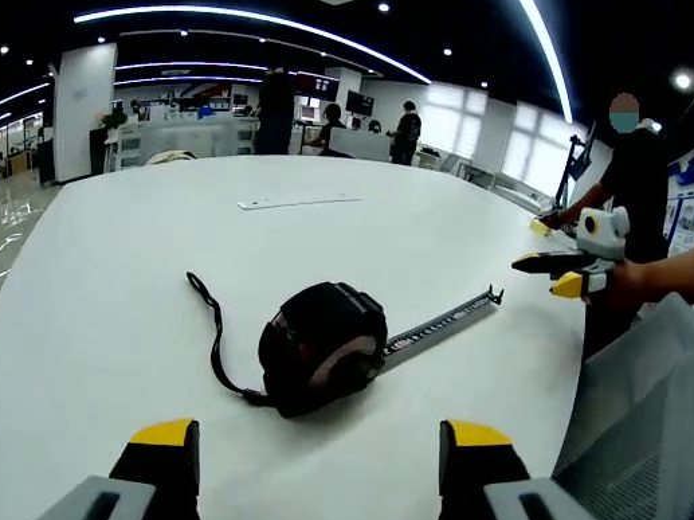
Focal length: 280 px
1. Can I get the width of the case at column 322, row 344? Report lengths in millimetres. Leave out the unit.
84
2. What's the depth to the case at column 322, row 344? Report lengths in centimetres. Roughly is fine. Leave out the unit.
15
